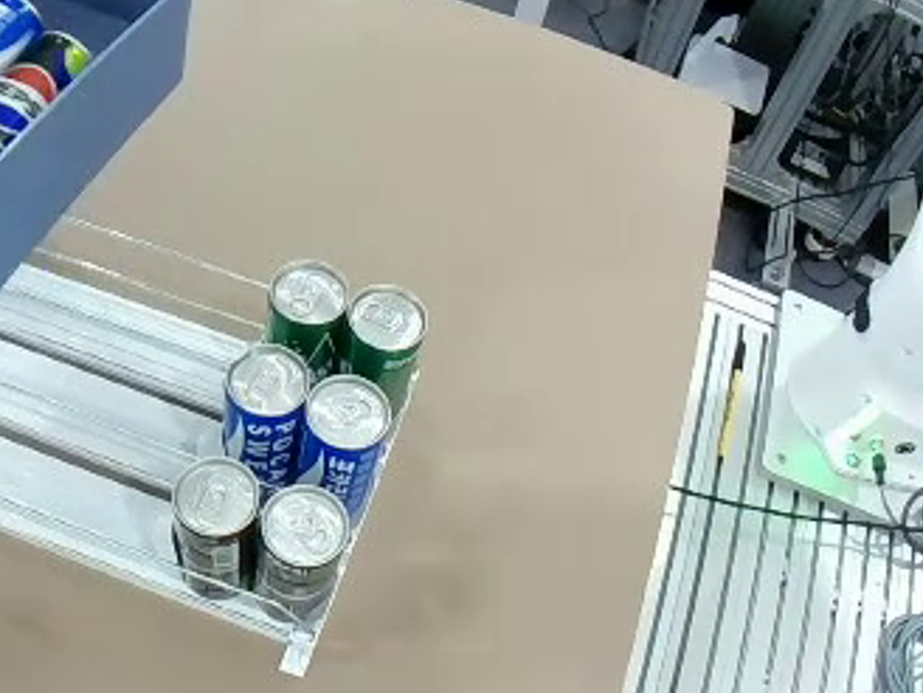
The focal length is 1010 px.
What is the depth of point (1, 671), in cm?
65.5
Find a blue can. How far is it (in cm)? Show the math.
Position in the image: (265, 381)
Edges: (227, 410), (302, 421)
Size in pixels = sqrt((302 - 227)**2 + (421 - 410)**2) = 76 px
True size ~ 4.6 cm
Distance from the camera = focal length * true size / size in pixels = 1010 * 4.6 / 76 = 61.1 cm
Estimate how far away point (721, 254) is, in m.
2.062
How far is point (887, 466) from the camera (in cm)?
91.7
